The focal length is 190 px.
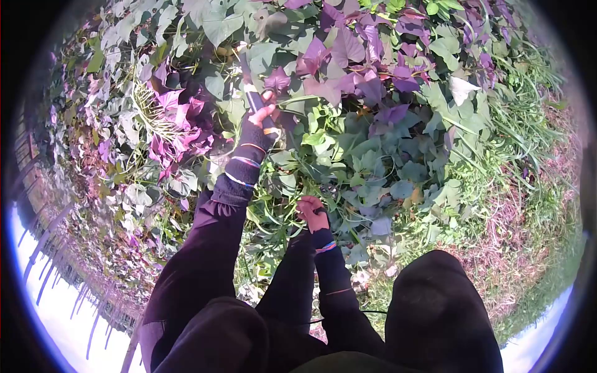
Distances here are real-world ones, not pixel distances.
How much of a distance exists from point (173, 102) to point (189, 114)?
3.65 inches

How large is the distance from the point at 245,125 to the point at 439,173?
2.367ft

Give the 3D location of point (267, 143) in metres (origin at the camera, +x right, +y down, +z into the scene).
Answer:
(-0.077, -0.102, 0.397)

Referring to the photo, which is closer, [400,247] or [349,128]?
[349,128]

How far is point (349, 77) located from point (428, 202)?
578mm

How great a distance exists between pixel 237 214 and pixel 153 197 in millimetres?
572

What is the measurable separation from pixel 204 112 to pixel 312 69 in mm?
367

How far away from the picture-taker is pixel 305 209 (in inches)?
18.37

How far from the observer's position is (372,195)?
67.7 cm

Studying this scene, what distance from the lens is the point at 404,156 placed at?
637mm

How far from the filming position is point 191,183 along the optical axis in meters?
0.616

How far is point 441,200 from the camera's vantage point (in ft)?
2.157

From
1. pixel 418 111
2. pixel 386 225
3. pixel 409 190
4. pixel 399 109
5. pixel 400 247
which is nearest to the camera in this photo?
pixel 399 109

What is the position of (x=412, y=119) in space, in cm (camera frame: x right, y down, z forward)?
(33.7, -22.0, 49.4)

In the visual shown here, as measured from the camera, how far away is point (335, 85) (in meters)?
0.370

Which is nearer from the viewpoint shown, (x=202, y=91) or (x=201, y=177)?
(x=202, y=91)

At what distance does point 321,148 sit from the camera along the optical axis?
0.556 metres

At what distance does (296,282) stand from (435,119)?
671 mm

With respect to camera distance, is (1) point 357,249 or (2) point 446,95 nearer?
(2) point 446,95

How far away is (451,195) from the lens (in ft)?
2.097

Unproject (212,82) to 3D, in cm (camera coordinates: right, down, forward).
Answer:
(-26.3, -31.6, 44.5)

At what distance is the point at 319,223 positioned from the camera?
0.431m

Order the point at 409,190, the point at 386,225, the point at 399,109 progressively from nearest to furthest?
the point at 399,109, the point at 409,190, the point at 386,225
